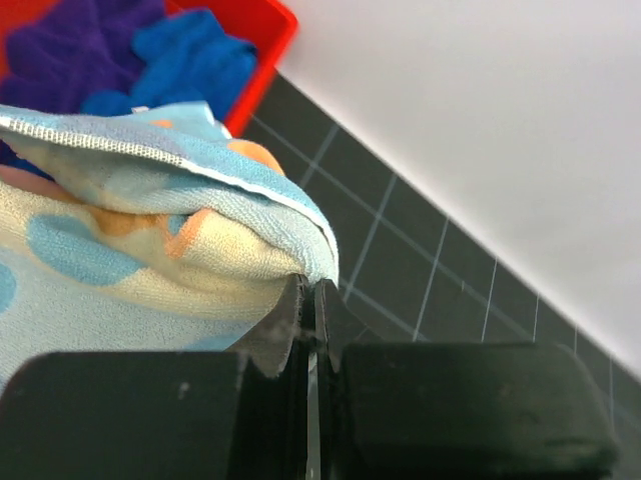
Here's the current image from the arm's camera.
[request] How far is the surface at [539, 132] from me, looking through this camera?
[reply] Somewhere near 43.5 centimetres.
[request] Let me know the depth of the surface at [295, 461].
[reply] Looks like 7.6 centimetres.
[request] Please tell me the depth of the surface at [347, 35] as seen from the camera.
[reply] 42.5 centimetres from the camera.
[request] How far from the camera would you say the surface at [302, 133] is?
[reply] The camera is 47.2 centimetres from the surface at [302, 133].
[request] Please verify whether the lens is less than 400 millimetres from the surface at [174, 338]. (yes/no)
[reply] Yes
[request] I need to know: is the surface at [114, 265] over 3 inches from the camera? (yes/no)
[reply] Yes
